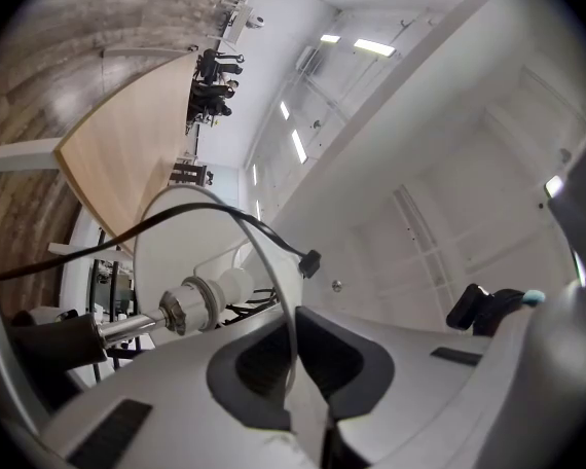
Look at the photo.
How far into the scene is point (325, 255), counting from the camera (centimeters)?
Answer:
355.8 cm
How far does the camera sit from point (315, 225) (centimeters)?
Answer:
273.7 cm
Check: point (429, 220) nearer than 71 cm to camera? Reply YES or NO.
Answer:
NO
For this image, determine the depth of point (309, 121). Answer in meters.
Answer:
4.155 m
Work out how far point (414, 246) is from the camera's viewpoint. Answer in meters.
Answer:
1.840 m
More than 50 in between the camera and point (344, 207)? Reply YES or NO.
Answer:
YES
